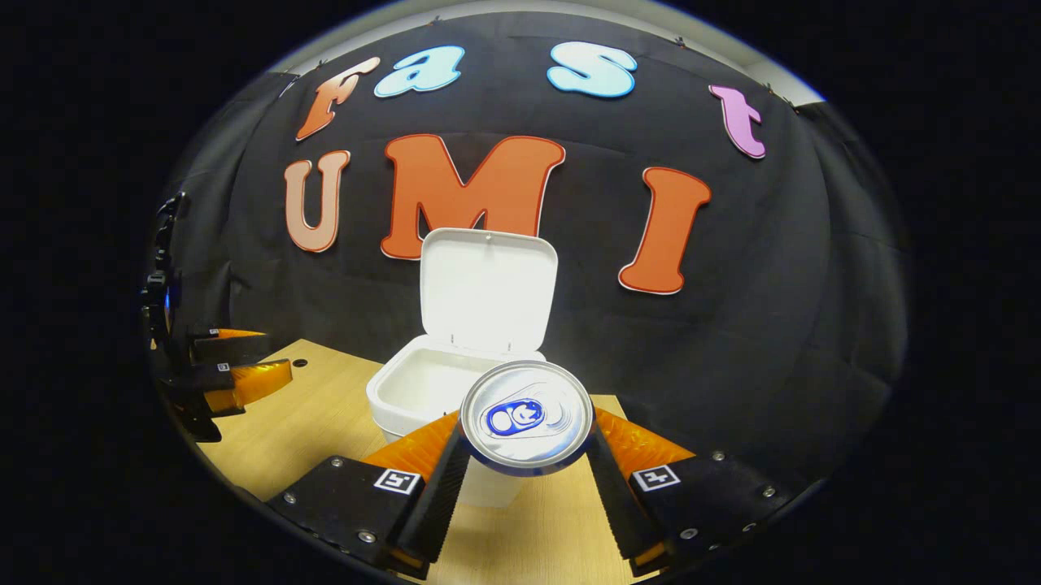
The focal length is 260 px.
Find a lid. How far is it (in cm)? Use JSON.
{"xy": [485, 269], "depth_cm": 33.4}
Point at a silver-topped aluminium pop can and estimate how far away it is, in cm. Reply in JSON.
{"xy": [525, 411], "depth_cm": 11.1}
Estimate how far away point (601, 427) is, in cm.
11.3
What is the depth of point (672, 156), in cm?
35.0
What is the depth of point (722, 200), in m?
0.369
